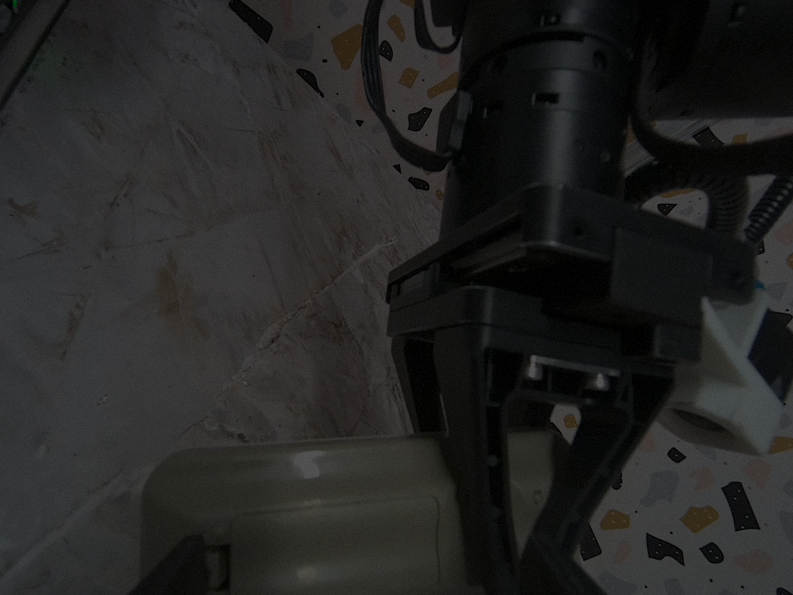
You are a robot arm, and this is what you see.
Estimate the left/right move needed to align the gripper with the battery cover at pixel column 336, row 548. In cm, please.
left: 0.7 cm

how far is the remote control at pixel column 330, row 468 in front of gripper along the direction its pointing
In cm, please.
2.0 cm

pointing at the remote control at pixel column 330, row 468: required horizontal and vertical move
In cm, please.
left: 0.9 cm, up: 0.6 cm

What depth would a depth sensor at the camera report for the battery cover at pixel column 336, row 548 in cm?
10.3 cm

